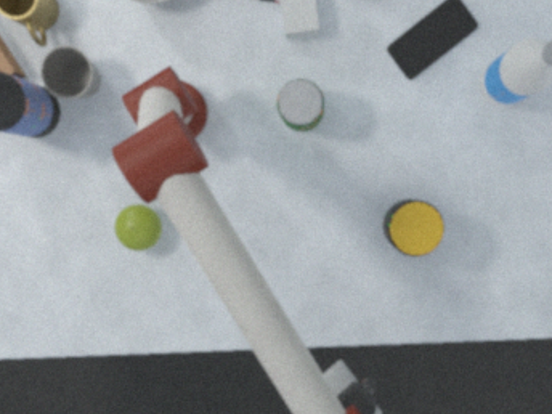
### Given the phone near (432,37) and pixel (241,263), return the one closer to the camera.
pixel (241,263)

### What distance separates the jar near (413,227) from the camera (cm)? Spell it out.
one hundred twenty centimetres

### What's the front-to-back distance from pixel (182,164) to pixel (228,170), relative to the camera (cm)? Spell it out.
forty-four centimetres

